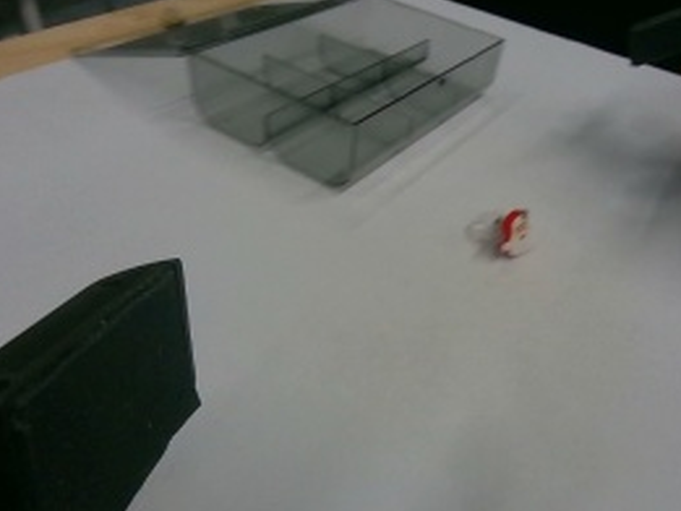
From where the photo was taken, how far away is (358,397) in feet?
0.736

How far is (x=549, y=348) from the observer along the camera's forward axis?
248mm

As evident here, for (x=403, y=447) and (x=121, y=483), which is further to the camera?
(x=403, y=447)

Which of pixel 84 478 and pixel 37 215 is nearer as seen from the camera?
pixel 84 478

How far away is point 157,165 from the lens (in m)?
0.333

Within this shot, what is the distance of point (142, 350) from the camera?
3.10 inches

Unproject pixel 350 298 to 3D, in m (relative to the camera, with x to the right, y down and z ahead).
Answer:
(0.006, 0.020, 0.264)

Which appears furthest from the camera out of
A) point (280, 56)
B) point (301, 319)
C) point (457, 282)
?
point (280, 56)

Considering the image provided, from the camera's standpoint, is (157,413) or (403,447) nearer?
(157,413)

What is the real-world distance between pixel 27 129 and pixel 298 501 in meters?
0.277

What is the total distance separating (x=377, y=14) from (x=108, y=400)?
1.444 feet

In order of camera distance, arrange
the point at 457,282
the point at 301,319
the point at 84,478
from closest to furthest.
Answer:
the point at 84,478
the point at 301,319
the point at 457,282

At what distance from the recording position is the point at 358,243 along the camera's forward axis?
293 mm

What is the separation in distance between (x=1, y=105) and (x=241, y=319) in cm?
23.1

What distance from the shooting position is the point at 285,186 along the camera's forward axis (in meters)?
0.326

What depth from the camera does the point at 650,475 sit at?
20.2 cm

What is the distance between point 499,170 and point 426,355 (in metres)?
0.163

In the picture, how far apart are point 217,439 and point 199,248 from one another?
10.4 cm

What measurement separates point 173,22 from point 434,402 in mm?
442

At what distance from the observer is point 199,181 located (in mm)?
325

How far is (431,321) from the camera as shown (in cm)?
25.6

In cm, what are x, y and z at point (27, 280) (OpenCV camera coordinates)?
(-13.3, 1.1, 26.3)

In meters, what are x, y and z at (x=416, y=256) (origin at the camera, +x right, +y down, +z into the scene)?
(0.039, 0.001, 0.289)
